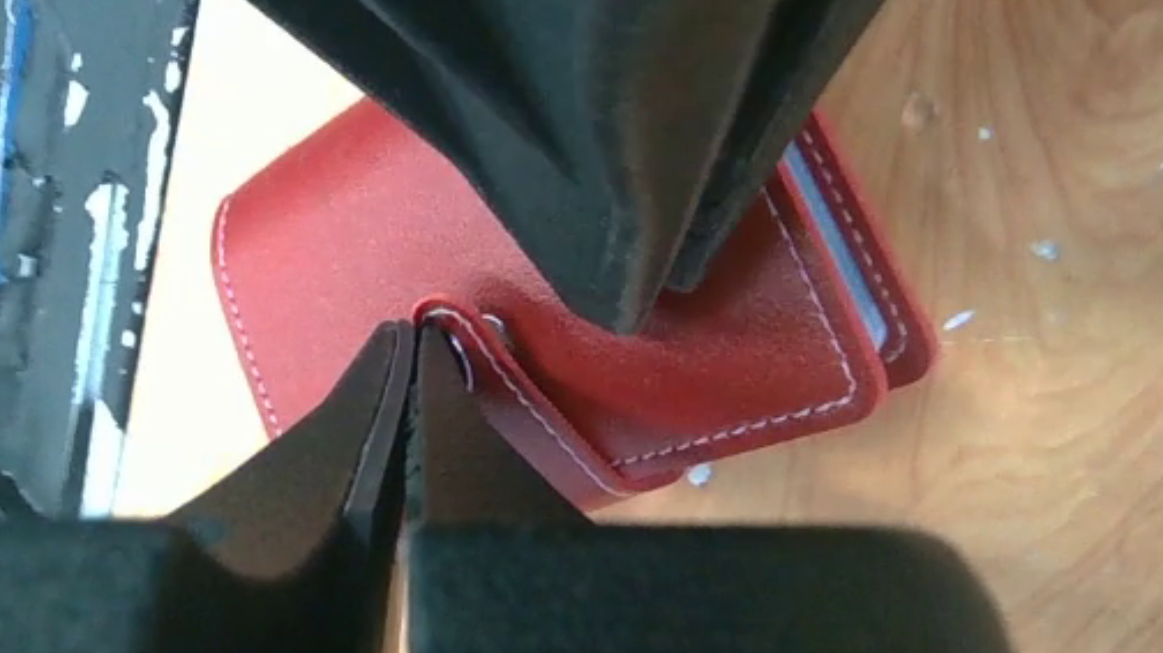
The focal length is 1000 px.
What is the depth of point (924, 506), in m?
0.136
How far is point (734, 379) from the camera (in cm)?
12.2
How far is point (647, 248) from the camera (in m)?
0.088
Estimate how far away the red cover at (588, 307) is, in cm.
15.2
